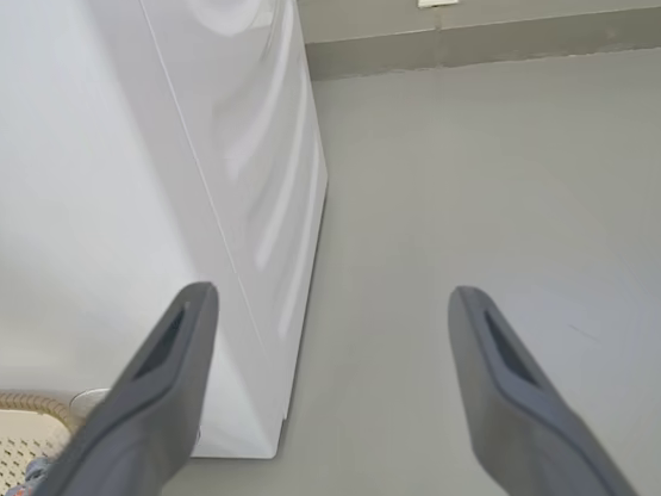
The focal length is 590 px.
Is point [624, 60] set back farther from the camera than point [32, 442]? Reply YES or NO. YES
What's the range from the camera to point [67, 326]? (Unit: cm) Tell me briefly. 39.8cm.
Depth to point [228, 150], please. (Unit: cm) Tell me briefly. Around 41.0cm.
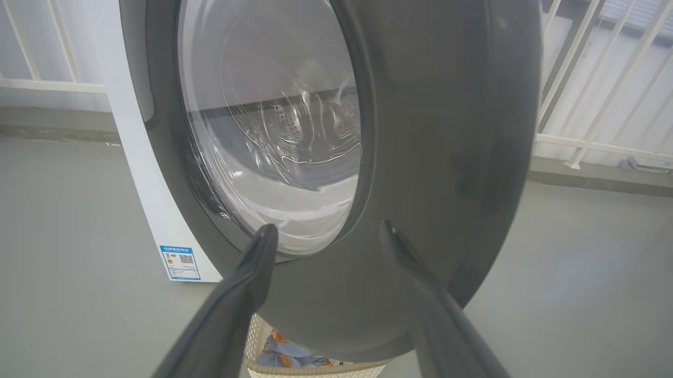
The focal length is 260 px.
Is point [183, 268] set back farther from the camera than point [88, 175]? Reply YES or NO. NO
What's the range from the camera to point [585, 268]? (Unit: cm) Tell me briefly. 79.1cm.
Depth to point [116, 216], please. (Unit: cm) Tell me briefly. Around 76.4cm.
